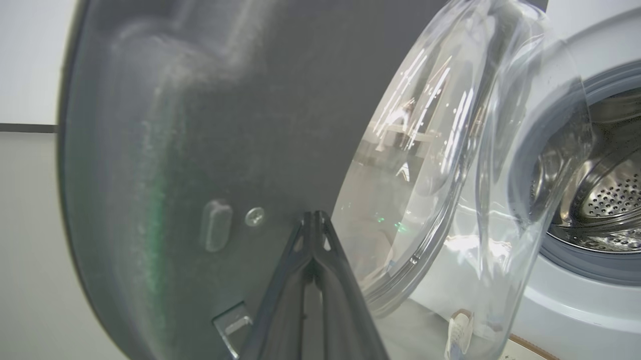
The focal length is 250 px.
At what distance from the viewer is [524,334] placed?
44.4 centimetres

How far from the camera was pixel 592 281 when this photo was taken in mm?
369

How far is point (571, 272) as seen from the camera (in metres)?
0.382

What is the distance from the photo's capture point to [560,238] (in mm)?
382

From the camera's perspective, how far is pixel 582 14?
27.0 cm

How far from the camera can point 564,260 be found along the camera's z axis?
384mm
